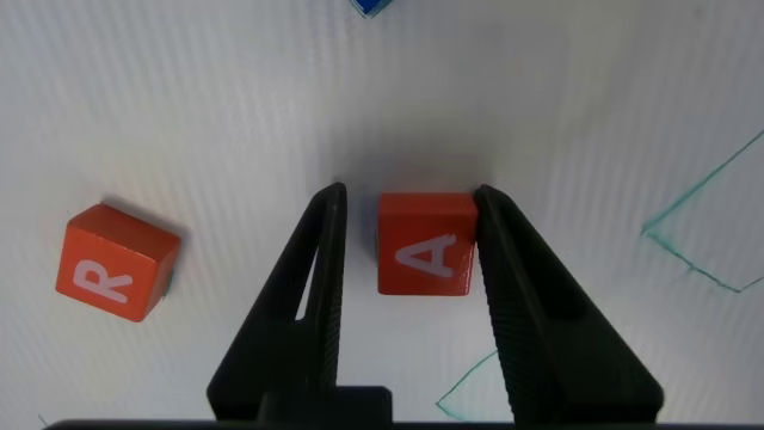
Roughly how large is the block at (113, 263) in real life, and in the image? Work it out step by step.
Actual size ~ 3.2 cm
Opposite edges: (97, 306), (131, 217)
Apparent size = sqrt((131 - 97)**2 + (306 - 217)**2) = 95 px
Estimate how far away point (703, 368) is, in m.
0.152
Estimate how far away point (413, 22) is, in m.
0.102
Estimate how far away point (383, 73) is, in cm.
10.7
